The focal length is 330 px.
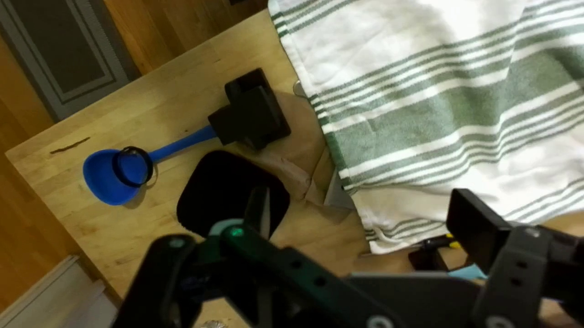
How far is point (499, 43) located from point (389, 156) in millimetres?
183

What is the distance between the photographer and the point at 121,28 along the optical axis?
1.317 meters

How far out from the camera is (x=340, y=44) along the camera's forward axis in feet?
1.392

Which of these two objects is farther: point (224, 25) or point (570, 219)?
point (224, 25)

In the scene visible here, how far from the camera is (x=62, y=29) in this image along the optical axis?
1343 mm

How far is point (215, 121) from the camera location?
44.5cm

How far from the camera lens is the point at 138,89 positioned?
0.482 meters

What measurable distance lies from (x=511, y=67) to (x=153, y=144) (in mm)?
500

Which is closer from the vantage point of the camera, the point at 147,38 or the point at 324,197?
the point at 324,197

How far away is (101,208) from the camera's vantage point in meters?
0.571

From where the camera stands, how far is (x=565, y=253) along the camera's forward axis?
0.112 metres

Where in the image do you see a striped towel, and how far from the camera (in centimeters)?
(434, 99), 43.2 centimeters

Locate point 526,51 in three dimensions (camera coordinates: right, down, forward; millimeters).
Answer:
(279, -138, 404)

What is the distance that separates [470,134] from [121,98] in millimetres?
491

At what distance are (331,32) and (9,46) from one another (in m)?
1.604

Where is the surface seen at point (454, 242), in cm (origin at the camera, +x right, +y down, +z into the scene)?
(24.7, 11.9, 51.6)

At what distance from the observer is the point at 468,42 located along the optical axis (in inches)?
15.72

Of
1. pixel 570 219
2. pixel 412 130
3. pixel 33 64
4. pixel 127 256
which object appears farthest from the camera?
pixel 33 64
